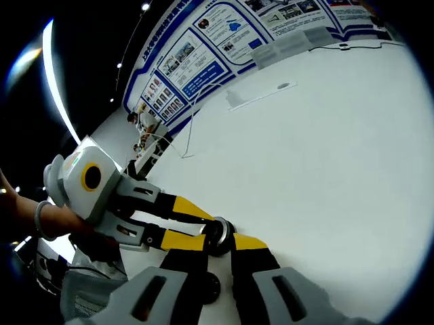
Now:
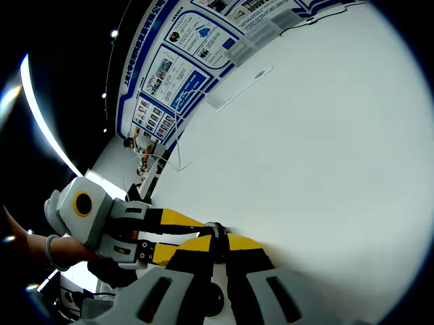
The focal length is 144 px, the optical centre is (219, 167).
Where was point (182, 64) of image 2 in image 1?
[204, 52]
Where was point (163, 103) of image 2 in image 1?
[175, 85]
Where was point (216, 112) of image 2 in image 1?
[233, 109]
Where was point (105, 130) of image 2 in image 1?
[112, 100]
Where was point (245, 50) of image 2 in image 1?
[269, 54]
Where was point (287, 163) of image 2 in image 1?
[300, 178]
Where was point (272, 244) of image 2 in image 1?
[277, 245]
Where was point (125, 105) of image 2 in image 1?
[137, 79]
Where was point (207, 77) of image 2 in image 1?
[225, 70]
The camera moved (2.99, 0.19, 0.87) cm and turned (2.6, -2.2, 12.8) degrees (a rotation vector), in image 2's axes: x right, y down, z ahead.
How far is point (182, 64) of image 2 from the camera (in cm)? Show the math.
Match in image 1: (204, 52)
Lens distortion: too large to triangulate
Depth by eye ≈ 175.1 cm
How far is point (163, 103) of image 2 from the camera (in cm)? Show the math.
Match in image 1: (175, 85)
Lens distortion: too large to triangulate
Depth by eye ≈ 248.2 cm
